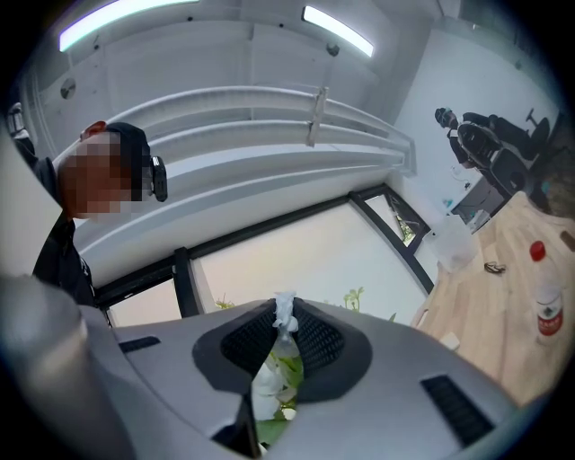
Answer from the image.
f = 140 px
At what distance from the camera does the spot at 169,300 appear?
Answer: Roughly 58.9 centimeters.
Tell me the distance between the camera and the spot at 252,142.
Answer: 69.5 centimeters or so.
Depth reading at the spot at 185,241?
Answer: 73.1 centimeters from the camera.
Of the spot at 333,249 and the spot at 396,185, which lies nearer to the camera?
Answer: It's the spot at 333,249.
Find the depth of the spot at 335,178.
Answer: Its depth is about 103.9 centimeters.
How far away does the spot at 325,142 sit from the point where this was shot?
Answer: I'd estimate 94.3 centimeters.
